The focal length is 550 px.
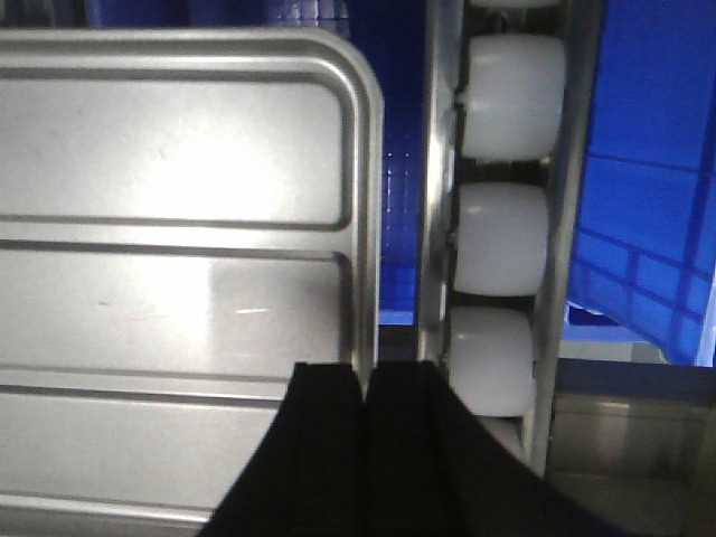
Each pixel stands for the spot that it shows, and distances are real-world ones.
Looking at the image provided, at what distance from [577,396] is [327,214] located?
0.373ft

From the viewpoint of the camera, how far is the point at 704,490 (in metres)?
0.181

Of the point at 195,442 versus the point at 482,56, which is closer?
the point at 482,56

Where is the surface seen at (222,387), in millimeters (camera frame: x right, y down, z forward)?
(-36, 37, 150)

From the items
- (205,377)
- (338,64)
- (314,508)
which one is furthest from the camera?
(205,377)

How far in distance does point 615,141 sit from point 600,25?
1.074 ft

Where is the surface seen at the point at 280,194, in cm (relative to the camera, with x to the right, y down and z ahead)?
(-1.9, -1.4, 13.5)

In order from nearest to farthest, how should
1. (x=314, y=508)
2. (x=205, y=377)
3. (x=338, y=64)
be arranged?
(x=314, y=508), (x=338, y=64), (x=205, y=377)

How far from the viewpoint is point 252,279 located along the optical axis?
0.465ft

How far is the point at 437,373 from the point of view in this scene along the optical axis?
4.21 inches

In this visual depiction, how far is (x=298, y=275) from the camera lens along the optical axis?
0.461 feet

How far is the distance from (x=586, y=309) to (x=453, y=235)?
39.5 centimetres

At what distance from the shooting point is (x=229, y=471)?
15.6 centimetres

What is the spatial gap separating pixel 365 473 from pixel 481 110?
88 millimetres

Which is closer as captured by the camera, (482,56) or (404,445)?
(404,445)

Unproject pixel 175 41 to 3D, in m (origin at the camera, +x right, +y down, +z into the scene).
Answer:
(-0.041, -0.047, 0.125)

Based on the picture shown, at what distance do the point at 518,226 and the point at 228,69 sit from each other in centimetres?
7.9

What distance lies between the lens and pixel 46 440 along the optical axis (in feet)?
0.522

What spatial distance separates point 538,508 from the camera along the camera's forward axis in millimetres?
66

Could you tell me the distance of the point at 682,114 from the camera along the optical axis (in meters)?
0.363

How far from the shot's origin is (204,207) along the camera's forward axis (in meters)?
0.138

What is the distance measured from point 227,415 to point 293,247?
5.2 centimetres

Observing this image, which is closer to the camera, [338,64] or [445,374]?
[338,64]
